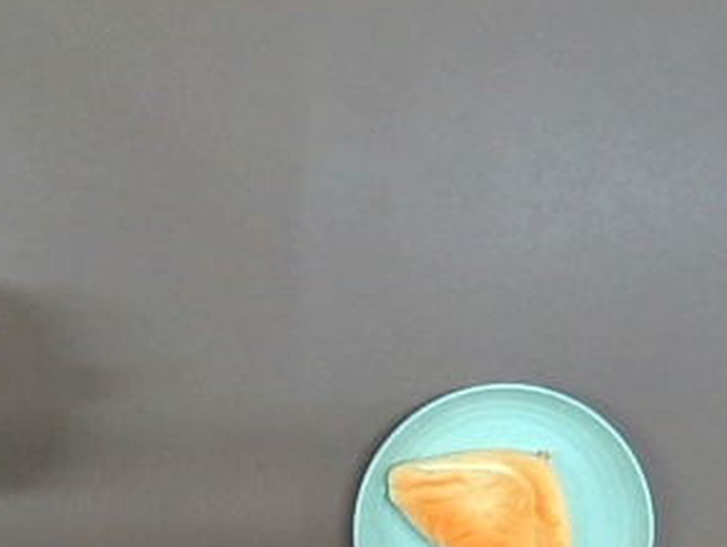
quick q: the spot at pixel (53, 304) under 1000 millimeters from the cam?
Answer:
Yes.
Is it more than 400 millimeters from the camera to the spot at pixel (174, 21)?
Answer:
Yes.
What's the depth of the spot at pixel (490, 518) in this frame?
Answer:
607 millimeters.
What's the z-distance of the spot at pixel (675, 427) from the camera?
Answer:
639 millimeters.
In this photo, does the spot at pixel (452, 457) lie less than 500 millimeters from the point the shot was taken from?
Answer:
No.
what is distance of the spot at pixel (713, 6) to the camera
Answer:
644 millimeters.
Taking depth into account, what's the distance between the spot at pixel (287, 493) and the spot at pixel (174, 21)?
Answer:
321 millimeters.
